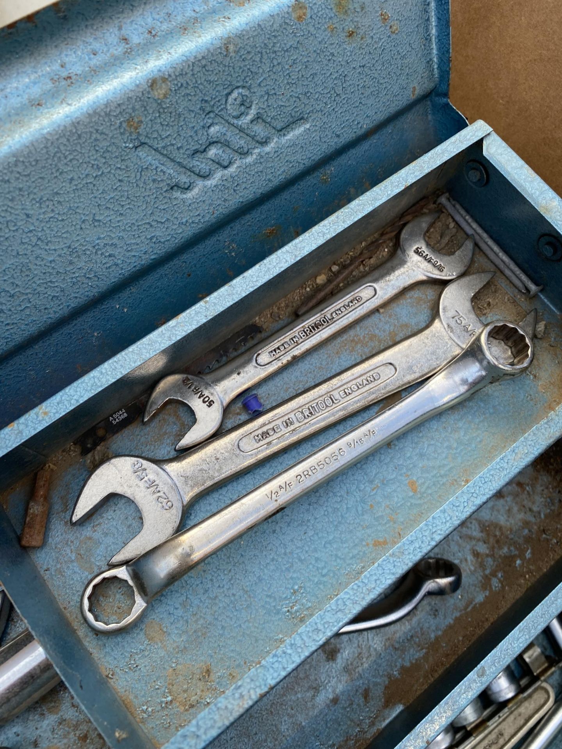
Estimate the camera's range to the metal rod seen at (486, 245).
It's about 34.7 centimeters away.
